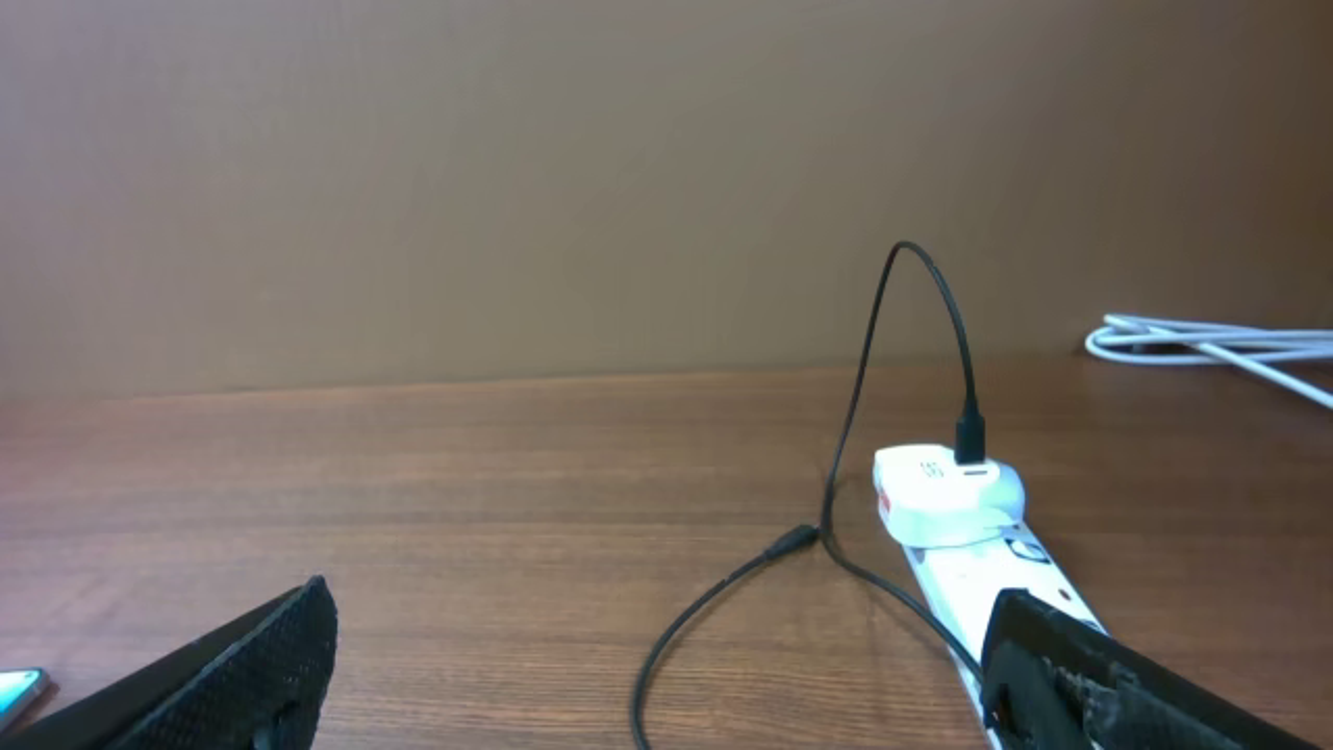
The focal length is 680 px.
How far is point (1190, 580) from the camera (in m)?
0.340
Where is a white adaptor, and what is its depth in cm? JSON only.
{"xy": [950, 507], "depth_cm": 33.1}
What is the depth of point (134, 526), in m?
0.485
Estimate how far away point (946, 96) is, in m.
0.521
